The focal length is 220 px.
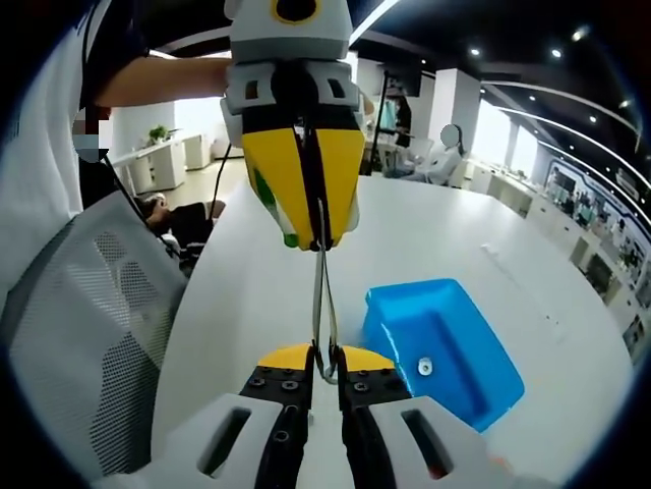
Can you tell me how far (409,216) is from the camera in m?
0.489

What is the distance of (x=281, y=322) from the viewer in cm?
22.4

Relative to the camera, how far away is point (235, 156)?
3.909 m

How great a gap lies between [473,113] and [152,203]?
4.840 meters

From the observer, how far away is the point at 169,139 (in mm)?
2637

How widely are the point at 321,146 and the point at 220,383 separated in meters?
0.206

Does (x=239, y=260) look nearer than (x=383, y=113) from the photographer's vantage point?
Yes

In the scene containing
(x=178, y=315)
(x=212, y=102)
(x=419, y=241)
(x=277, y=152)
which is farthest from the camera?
(x=212, y=102)

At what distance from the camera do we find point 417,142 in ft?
9.811

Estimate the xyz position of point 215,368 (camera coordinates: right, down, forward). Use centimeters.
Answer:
(-10.9, 11.5, 16.4)

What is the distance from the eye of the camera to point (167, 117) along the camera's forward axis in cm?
276.0

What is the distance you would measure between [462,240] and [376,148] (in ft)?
6.270

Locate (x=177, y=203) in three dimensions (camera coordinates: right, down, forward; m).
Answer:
(-1.844, -0.563, 2.128)

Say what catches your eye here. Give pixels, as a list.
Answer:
- tweezers (321, 294)

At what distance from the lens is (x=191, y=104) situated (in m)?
2.907

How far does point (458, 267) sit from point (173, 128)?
4.959 m

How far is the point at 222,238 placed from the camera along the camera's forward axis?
0.343m

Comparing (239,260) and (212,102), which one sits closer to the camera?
(239,260)
